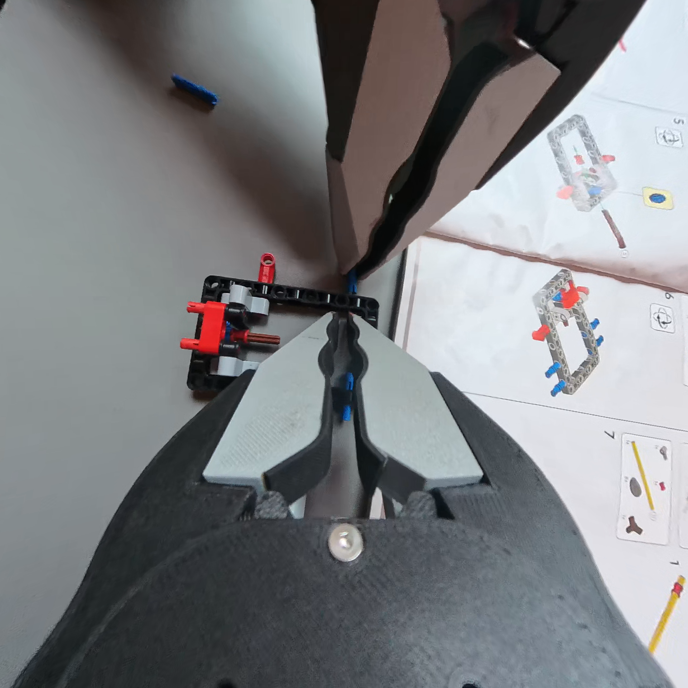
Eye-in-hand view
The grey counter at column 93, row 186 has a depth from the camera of 151 mm.
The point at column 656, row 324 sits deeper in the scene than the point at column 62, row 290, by 28 mm.
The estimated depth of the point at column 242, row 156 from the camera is 162 mm.
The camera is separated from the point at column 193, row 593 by 44 mm.
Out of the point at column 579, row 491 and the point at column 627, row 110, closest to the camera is the point at column 579, row 491.
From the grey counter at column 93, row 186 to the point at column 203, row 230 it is 60 mm.
